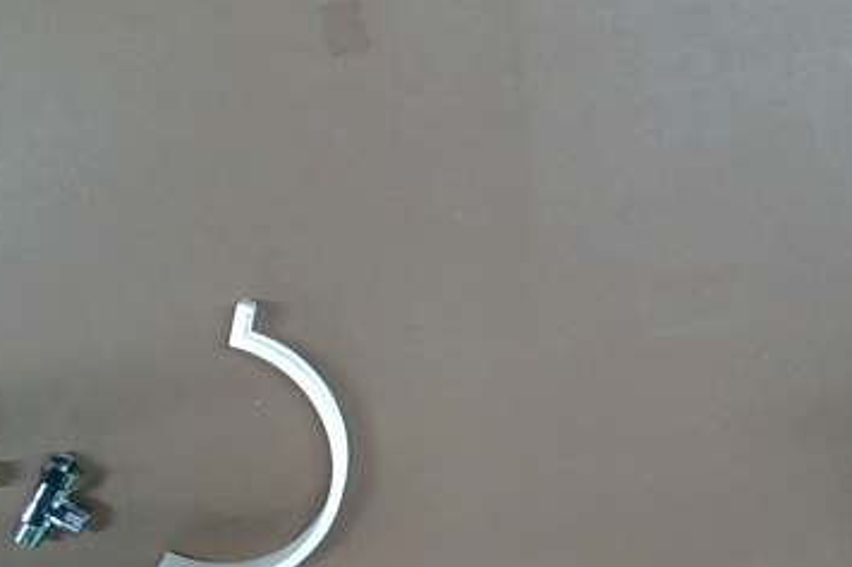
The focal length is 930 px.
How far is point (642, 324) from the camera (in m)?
0.554
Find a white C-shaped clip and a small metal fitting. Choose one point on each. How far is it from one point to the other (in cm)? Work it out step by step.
White C-shaped clip: pixel (338, 458), depth ≈ 55.2 cm
Small metal fitting: pixel (58, 505), depth ≈ 55.8 cm
Difference in the image plane ≈ 17.3 cm
Depth difference = 55.8 − 55.2 = 0.6 cm
Distance = √(difference in the image plane² + depth difference²) = √(17.3² + 0.6²) = 17.3 cm
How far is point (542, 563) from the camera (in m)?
0.580
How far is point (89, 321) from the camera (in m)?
0.552
